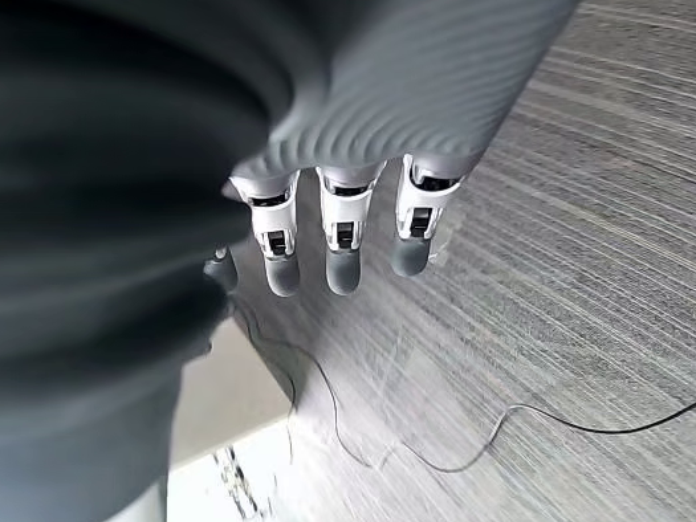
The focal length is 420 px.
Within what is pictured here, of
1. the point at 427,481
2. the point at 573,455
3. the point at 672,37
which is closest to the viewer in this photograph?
the point at 672,37

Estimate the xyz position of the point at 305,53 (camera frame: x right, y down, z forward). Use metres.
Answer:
(-0.008, -0.038, 0.079)

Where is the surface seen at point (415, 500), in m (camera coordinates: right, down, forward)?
(0.184, 0.657, 1.146)

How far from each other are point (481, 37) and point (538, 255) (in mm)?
807

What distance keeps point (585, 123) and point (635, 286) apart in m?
0.271

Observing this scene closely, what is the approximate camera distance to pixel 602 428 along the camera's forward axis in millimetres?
760

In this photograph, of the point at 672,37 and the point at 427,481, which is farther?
the point at 427,481

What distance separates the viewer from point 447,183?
0.170 metres

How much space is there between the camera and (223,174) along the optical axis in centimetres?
7.8

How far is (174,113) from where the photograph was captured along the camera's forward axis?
0.212 feet

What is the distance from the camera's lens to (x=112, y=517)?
0.271 ft

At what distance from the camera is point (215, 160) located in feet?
0.246

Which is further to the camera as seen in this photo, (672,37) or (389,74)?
(672,37)

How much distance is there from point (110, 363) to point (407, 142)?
0.092m

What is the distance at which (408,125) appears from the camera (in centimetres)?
11.3

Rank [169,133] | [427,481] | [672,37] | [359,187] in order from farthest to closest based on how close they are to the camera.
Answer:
1. [427,481]
2. [672,37]
3. [359,187]
4. [169,133]

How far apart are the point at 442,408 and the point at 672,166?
2.161ft

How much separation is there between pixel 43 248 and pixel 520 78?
4.30 inches

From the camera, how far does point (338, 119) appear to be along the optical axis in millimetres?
102

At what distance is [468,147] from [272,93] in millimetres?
79

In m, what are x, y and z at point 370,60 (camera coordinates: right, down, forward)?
(0.004, -0.040, 0.088)

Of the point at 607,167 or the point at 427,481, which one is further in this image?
the point at 427,481

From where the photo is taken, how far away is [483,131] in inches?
5.29
